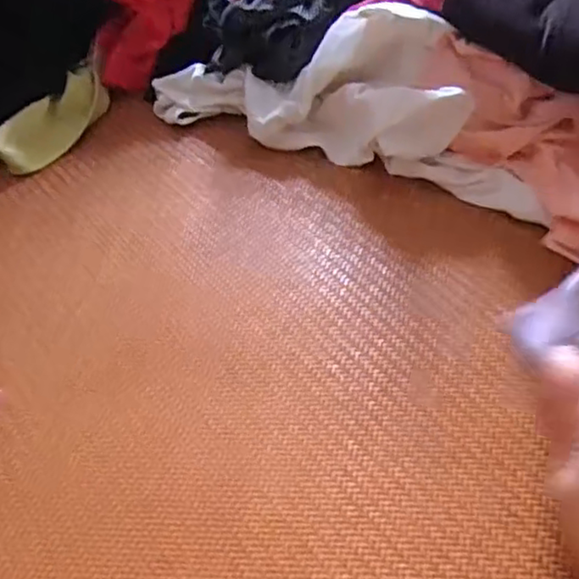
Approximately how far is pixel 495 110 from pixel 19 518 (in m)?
0.44

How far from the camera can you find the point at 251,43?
0.58 meters

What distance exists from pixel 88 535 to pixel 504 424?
24.7 cm

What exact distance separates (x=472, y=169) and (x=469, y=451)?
0.23 meters

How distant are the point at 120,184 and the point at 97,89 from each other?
134 millimetres

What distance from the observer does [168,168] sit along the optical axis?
573 millimetres

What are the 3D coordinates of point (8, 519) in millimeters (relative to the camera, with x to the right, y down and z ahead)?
(-159, 130, 375)

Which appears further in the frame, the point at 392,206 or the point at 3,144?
the point at 3,144

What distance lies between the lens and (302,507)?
36.8cm

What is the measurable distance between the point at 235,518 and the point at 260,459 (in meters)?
0.04

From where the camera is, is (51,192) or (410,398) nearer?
(410,398)

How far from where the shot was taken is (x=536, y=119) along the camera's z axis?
498mm

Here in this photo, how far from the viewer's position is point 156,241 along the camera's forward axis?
51.2 cm

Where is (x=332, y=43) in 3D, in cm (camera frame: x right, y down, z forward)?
(3.6, -20.6, 53.9)

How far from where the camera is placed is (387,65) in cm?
54.1

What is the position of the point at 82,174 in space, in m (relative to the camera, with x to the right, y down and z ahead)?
(-0.183, -0.102, 0.575)

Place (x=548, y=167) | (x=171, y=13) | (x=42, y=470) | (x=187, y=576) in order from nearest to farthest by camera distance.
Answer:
(x=187, y=576), (x=42, y=470), (x=548, y=167), (x=171, y=13)

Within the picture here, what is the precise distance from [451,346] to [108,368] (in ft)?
0.75

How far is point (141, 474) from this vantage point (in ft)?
1.28

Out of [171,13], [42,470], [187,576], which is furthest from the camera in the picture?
[171,13]

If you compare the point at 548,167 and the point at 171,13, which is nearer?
the point at 548,167

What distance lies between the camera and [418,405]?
0.40m

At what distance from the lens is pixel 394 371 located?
418 millimetres
